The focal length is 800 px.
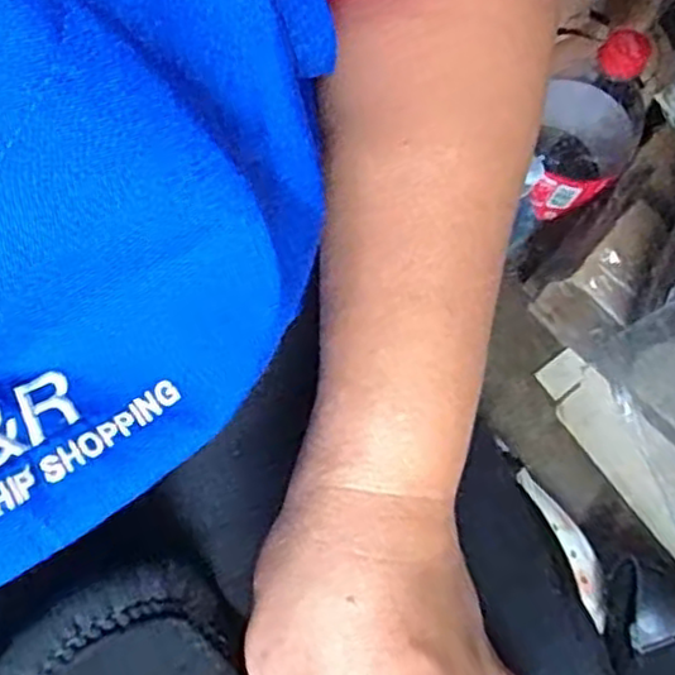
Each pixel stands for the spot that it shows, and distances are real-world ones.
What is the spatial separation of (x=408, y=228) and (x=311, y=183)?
43 mm

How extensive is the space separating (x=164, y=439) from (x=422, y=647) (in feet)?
0.339

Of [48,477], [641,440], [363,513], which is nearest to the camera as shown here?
[48,477]

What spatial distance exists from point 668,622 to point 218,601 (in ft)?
1.641

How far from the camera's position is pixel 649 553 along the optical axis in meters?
0.757

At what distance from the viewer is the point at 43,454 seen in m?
0.190

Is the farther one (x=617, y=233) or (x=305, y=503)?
(x=617, y=233)

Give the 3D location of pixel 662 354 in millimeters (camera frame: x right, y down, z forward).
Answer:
(200, 7, 527)

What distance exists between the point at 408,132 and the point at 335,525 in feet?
0.411

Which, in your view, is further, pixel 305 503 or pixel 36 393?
pixel 305 503

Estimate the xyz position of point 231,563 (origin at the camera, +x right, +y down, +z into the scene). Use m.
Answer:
(-0.042, 0.084, 0.324)

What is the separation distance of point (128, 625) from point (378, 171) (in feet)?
0.558

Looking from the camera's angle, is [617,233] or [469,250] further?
[617,233]

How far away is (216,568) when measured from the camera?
32.3cm

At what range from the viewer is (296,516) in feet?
0.858

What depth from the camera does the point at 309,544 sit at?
255 mm

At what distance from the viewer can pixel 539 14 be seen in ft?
0.887

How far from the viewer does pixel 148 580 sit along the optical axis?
279mm

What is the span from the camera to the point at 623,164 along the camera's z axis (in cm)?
62.7

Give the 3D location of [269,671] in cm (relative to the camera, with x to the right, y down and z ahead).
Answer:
(-2.2, 9.7, 25.7)

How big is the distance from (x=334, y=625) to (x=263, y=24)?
0.169m

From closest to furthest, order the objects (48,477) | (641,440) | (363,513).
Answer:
(48,477) < (363,513) < (641,440)

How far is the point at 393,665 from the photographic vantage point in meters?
0.243
